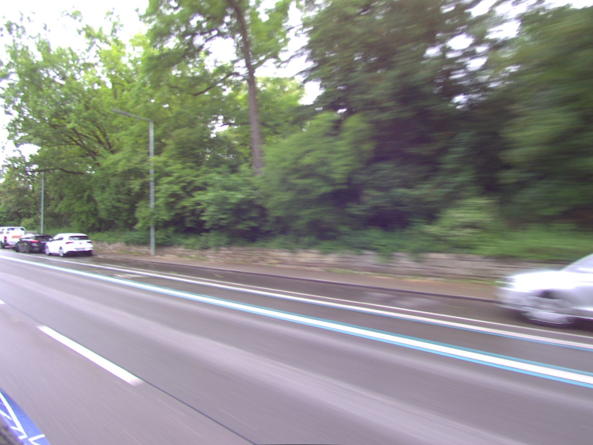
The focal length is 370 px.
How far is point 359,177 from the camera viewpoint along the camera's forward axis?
13152mm

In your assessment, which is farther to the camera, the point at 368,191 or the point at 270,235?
the point at 270,235

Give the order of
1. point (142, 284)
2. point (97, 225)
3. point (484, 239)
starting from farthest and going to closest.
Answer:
point (97, 225) → point (142, 284) → point (484, 239)

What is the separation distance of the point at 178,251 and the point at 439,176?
15.1 metres

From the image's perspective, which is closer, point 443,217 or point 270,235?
point 443,217

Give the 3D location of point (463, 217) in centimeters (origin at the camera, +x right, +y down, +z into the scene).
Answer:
(506, -16, 1112)

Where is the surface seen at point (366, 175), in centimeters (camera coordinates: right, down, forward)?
(250, -164, 1317)

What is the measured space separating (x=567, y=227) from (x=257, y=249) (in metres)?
11.7

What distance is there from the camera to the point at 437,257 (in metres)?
11.4

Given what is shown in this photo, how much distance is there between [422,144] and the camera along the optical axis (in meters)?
13.8

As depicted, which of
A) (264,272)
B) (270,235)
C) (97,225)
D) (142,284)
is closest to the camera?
(142,284)

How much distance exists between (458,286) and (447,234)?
1596 mm

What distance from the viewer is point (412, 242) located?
12330 mm

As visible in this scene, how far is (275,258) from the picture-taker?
53.0ft

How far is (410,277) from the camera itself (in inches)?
468

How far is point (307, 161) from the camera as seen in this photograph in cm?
1288

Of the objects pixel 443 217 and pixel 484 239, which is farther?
pixel 443 217

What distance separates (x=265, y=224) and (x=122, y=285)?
812 cm

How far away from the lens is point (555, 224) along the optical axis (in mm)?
11573

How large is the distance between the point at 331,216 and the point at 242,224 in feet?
20.2

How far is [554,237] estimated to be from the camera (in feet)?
32.1

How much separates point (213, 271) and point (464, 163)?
33.8 ft

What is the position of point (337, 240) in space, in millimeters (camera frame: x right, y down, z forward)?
(1638, 714, 14739)
